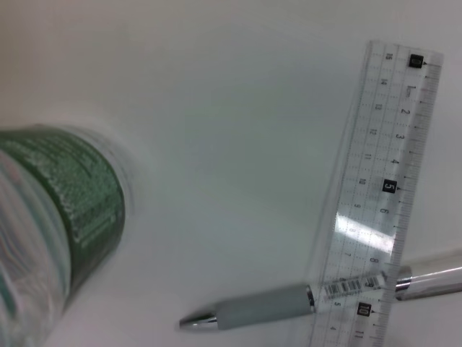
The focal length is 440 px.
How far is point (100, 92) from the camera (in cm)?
17.6
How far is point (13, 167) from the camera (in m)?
0.10
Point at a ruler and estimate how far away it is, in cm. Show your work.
Pixel: (383, 194)
Edge pixels: (338, 192), (411, 207)
Size in pixels = √((411 − 338)² + (207 − 192)²) = 75 px
True size ≈ 3.0 cm
Depth = focal length × true size / size in pixels = 440 × 3.0 / 75 = 17.6 cm
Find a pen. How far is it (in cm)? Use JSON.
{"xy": [282, 303], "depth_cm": 18.1}
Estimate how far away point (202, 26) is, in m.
0.17
